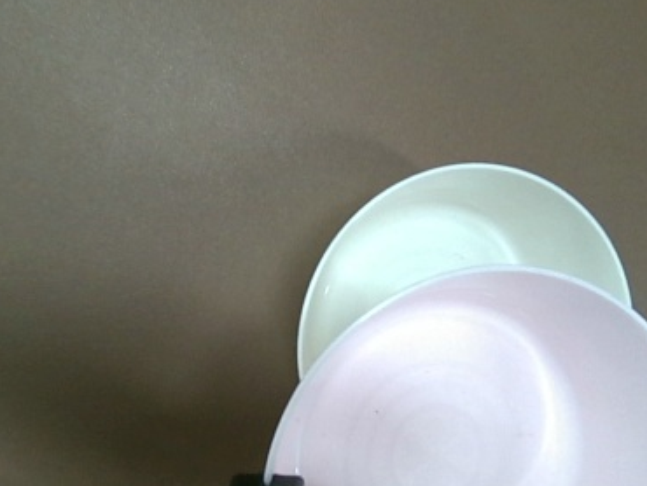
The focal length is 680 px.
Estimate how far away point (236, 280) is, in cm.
25.1
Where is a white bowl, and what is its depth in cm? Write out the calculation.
Pixel: (452, 217)
Edge pixels: (310, 284), (595, 221)
Size in pixels = √((595 − 310)² + (284 − 221)²) = 292 px
True size ≈ 10.2 cm
Depth = focal length × true size ÷ size in pixels = 680 × 10.2 ÷ 292 = 23.8 cm
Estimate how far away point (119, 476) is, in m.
0.25
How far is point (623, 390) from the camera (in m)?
0.17
